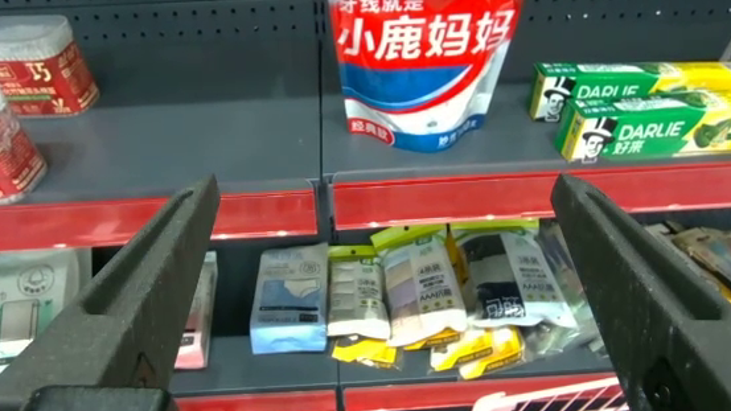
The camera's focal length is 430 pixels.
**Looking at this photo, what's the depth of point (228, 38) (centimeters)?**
about 57.0 cm

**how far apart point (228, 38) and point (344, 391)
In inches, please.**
about 21.2 in

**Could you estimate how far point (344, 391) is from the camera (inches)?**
about 26.3 in

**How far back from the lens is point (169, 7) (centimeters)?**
about 53.7 cm

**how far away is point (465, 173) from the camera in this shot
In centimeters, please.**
about 37.1 cm

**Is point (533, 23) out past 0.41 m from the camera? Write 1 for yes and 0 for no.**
1

